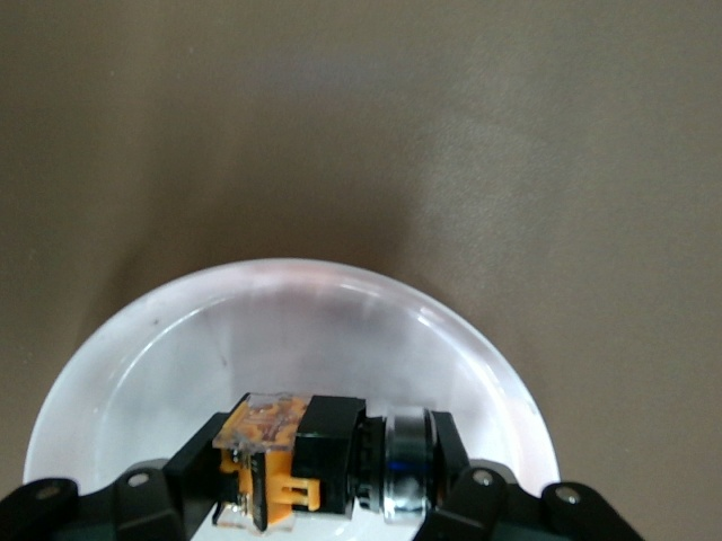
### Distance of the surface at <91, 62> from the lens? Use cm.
approx. 14.5 cm

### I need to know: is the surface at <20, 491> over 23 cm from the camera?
no

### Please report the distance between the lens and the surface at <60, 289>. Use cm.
approx. 15.7 cm

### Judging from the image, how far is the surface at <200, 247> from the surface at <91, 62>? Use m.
approx. 0.070 m

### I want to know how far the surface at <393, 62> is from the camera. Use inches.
approx. 5.7 in

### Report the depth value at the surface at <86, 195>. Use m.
approx. 0.152 m

